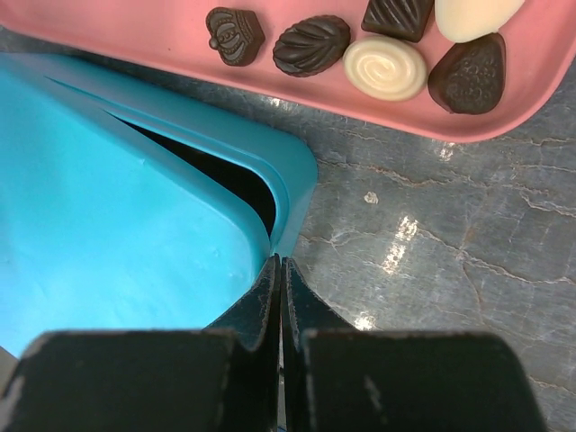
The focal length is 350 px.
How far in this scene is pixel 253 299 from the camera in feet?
0.32

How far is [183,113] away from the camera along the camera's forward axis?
169 millimetres

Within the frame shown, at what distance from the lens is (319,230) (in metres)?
0.21

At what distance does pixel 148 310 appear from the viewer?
0.17 metres

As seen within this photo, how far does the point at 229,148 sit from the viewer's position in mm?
148

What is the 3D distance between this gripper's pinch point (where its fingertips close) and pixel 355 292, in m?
0.09

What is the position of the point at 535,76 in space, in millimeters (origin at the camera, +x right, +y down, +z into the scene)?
(103, -58, 143)

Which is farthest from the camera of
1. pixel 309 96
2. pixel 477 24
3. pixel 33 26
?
pixel 33 26

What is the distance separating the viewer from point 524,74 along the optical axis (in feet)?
0.47

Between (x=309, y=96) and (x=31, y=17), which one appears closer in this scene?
(x=309, y=96)

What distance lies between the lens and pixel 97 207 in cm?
15.5

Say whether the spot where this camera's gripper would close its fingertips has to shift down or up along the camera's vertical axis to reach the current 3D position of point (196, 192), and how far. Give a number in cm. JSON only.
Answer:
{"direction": "up", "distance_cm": 3.0}

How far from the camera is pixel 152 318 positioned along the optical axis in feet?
0.55

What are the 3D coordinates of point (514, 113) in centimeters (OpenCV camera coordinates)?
(9.7, -4.4, 14.8)

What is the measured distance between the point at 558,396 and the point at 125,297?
0.25 m

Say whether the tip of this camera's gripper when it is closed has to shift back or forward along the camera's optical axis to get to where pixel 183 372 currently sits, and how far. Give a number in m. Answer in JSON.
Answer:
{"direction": "back", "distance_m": 0.118}

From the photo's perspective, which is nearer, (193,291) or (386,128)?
(193,291)

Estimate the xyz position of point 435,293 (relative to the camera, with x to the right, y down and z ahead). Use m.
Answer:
(0.086, 0.044, 0.201)

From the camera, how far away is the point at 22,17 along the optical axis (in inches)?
8.22

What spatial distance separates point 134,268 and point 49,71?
0.10m

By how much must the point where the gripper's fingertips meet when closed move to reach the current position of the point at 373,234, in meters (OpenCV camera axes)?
(0.051, -0.011, 0.050)

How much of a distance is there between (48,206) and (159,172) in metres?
0.07

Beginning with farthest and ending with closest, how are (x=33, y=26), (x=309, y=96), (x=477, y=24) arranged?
(x=33, y=26), (x=309, y=96), (x=477, y=24)

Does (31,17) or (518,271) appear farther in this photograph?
(31,17)

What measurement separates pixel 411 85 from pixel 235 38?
0.274 ft

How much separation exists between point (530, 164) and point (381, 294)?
0.10 meters

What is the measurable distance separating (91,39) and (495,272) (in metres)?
0.26
